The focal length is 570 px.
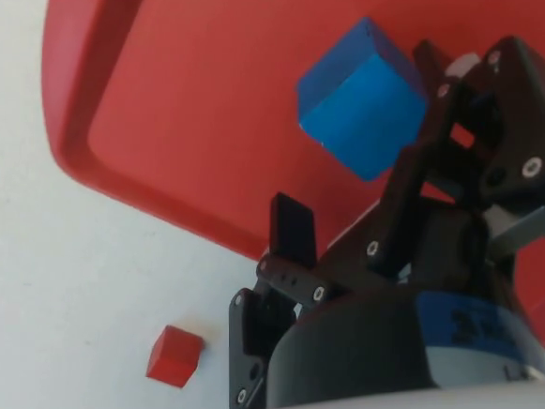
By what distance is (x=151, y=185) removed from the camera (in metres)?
0.350

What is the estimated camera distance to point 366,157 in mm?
277

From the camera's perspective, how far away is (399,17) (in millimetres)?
284

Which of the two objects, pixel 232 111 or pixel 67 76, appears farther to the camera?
pixel 232 111

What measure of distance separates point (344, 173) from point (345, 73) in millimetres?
94

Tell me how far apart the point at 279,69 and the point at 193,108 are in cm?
5.3

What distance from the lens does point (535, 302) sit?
403 millimetres

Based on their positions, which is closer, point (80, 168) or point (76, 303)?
point (80, 168)

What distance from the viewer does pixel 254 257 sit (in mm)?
366

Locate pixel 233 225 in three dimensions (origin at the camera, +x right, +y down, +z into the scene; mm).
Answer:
(-25, 14, 367)

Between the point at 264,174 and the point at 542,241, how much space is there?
18.6cm

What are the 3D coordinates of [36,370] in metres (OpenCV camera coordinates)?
(-0.191, 0.134, 0.466)

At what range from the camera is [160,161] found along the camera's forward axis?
0.340 m

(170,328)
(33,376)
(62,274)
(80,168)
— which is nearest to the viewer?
(80,168)

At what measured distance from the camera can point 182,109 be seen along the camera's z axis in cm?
31.9

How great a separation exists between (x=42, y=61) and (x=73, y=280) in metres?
0.177

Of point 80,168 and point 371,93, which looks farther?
point 80,168

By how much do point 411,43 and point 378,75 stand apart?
56 millimetres

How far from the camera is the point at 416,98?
254 mm

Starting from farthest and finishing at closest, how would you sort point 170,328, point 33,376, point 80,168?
point 33,376, point 170,328, point 80,168

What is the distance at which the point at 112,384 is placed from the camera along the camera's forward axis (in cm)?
47.4

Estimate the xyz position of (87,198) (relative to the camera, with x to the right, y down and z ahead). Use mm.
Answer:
(-116, -4, 360)

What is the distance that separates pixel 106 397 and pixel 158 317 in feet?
0.372
